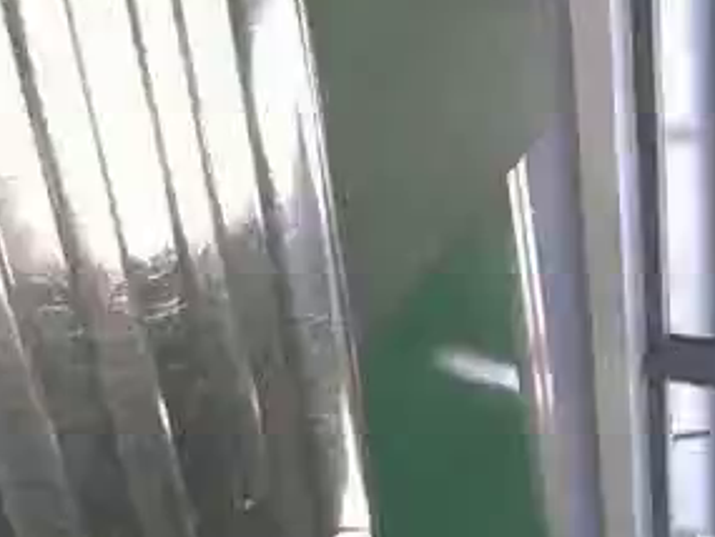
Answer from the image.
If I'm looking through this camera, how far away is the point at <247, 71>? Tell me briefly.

Around 0.329 m.

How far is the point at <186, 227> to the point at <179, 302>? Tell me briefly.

Roughly 0.023 m in a straight line.

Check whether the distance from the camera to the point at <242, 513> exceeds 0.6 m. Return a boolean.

False

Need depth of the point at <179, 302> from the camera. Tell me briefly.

It's about 0.325 m away.

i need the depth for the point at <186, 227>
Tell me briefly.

It's roughly 0.324 m from the lens.

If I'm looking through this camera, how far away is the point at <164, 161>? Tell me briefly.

Roughly 0.313 m.

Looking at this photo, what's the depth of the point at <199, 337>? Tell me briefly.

Its depth is about 0.333 m.

